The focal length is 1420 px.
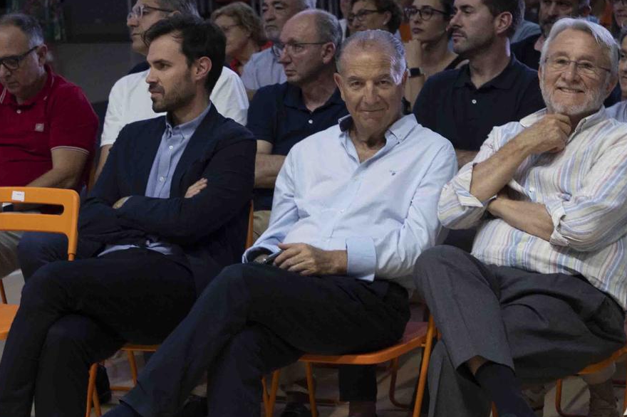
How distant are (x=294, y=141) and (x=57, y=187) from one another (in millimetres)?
772

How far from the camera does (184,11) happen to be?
4821 mm

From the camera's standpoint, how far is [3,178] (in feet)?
15.4

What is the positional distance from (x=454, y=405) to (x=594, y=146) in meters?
0.75

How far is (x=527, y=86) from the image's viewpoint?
4405 millimetres

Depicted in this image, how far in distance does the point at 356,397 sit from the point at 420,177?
749 millimetres

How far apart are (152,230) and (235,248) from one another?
0.26 meters

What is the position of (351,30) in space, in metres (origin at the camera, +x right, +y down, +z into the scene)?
(0.15, -0.71, 5.62)

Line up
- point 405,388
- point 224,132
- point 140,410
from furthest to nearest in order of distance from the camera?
point 405,388 > point 224,132 > point 140,410

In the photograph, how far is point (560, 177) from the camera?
11.3 ft

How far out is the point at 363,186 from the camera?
143 inches

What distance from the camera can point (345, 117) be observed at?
3795 mm

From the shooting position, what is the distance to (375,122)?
364 cm

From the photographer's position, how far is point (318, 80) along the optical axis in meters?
4.54

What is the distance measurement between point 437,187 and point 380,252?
0.86ft

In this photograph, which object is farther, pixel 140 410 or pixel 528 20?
pixel 528 20

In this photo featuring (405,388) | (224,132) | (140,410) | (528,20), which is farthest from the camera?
(528,20)

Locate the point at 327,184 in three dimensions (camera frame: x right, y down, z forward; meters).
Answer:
(0.04, -0.06, 3.70)

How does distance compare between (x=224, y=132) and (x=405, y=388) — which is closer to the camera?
(x=224, y=132)

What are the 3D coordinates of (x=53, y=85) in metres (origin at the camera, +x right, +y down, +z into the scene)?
(-0.86, -0.41, 4.73)

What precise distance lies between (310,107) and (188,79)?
771 mm

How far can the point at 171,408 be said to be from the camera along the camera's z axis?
3228 millimetres

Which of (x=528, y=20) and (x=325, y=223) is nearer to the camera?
(x=325, y=223)
